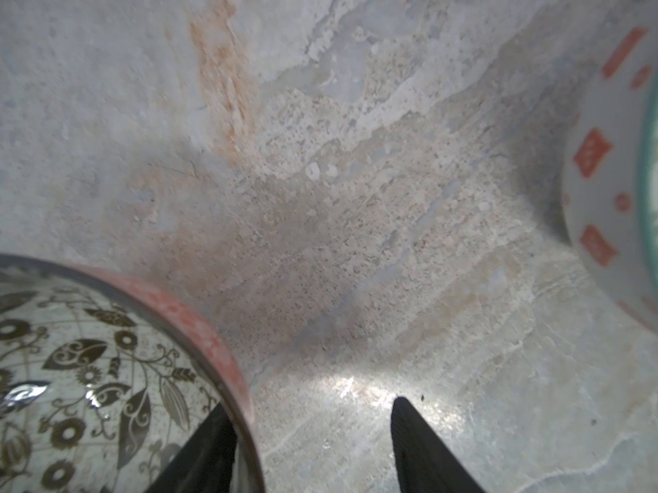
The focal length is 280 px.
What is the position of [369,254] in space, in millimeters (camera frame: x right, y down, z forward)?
(16, 3, 115)

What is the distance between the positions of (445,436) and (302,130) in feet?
0.456

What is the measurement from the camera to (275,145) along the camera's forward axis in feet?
0.358

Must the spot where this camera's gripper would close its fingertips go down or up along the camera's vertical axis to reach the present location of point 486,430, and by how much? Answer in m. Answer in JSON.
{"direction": "down", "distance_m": 0.025}

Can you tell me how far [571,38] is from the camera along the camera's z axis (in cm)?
10.9

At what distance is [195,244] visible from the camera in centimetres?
11.2

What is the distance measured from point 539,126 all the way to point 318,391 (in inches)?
5.34

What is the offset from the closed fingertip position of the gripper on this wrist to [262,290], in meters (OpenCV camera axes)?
(-0.024, -0.035, 0.022)

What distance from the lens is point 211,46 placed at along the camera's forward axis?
0.342ft

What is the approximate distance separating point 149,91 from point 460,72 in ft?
0.392

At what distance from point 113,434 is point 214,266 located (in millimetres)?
79

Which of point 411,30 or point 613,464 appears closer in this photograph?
point 411,30

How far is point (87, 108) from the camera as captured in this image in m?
0.105

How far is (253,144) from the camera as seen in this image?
0.109 m

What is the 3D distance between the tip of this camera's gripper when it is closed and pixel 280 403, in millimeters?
35

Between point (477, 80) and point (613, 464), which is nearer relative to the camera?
point (477, 80)

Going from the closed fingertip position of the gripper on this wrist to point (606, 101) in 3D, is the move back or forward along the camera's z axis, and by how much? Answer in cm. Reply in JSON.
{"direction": "back", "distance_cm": 2.2}

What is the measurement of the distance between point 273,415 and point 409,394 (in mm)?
61

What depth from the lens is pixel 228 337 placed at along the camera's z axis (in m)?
0.117

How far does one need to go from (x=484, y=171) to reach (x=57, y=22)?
17.2cm

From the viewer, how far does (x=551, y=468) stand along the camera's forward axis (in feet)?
0.424

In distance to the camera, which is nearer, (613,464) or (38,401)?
(38,401)

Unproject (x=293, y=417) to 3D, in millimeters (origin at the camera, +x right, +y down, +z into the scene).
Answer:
(-16, 71, 122)

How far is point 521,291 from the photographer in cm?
11.9

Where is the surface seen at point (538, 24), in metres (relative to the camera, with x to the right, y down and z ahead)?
(0.078, -0.077, 0.108)
